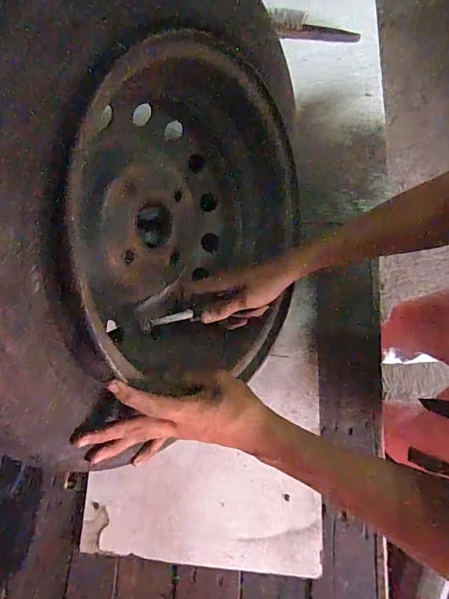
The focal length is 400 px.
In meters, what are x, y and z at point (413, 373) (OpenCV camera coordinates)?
(0.573, 0.211, 1.296)

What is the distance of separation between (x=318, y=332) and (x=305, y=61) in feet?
1.73

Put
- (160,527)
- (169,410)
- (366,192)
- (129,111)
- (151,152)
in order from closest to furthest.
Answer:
(169,410)
(129,111)
(151,152)
(160,527)
(366,192)

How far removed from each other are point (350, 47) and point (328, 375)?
0.63 m

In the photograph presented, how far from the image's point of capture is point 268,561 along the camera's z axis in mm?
645

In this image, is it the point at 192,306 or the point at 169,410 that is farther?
the point at 192,306

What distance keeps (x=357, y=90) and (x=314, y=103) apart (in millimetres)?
92

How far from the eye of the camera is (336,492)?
15.05 inches

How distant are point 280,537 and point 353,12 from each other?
959 millimetres

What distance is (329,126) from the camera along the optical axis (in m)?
0.72

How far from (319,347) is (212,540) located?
324 millimetres

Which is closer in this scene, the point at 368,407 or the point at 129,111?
the point at 129,111

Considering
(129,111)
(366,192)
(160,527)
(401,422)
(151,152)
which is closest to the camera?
(129,111)

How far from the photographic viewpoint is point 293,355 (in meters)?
0.68

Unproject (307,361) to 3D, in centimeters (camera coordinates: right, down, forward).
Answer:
(13.2, 9.3, 68.2)

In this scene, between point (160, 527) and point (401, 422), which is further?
point (401, 422)

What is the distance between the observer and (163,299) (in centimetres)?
51.4

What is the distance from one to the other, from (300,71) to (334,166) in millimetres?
207

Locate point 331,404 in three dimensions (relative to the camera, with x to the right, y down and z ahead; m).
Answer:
(0.166, 0.157, 0.672)

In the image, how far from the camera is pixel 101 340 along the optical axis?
315 millimetres

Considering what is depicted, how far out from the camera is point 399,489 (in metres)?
0.37

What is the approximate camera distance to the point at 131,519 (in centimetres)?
64.4

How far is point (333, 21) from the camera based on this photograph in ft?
2.43
